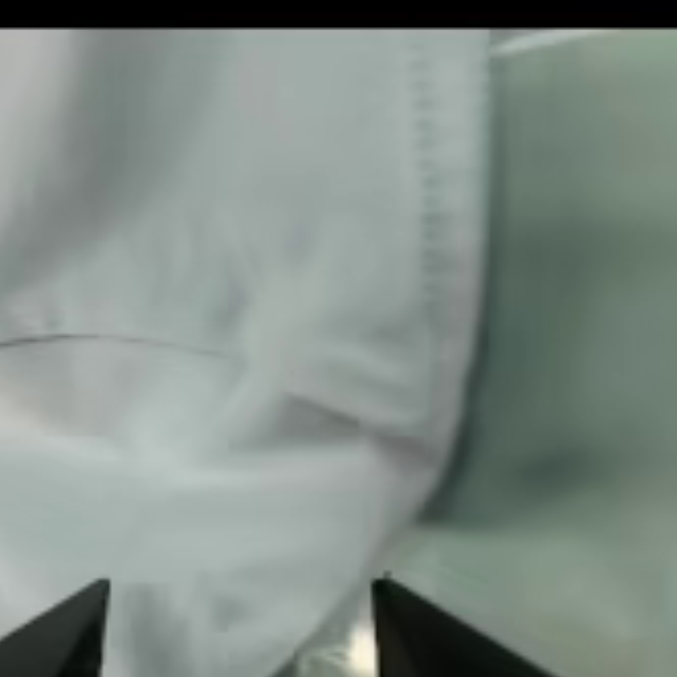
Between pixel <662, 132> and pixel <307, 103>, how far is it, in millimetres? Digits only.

48

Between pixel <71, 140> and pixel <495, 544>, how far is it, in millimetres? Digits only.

105

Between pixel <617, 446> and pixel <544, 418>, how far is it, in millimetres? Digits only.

14

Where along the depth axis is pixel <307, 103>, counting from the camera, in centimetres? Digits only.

14.2

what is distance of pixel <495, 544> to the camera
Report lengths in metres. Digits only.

0.172

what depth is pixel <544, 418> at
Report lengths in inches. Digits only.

6.1

